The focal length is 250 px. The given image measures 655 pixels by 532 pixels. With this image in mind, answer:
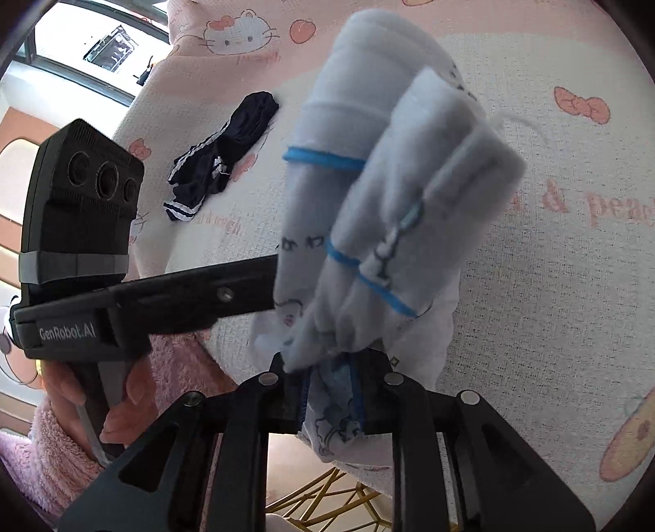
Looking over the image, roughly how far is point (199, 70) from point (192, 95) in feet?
0.237

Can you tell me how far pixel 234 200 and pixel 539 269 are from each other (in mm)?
338

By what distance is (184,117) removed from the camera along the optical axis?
0.411 metres

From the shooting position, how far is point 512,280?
0.112 metres

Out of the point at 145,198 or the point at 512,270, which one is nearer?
the point at 512,270

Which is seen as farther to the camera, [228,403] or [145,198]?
[145,198]

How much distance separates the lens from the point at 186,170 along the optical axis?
394mm

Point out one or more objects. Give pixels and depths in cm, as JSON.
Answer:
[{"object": "dark navy garment", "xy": [221, 159], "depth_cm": 34.1}]

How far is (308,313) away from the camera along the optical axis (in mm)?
75

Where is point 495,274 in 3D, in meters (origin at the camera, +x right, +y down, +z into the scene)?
(0.094, 0.004, 0.119)

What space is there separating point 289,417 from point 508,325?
0.383 feet

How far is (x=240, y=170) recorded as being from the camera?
0.339 meters

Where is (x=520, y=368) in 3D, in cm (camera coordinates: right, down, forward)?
(10.1, 5.3, 9.6)

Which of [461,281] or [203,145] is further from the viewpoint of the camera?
[203,145]

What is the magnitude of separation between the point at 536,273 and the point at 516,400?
0.069 meters

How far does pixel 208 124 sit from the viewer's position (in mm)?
448

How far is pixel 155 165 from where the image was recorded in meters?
0.399

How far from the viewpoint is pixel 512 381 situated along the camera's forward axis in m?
0.097
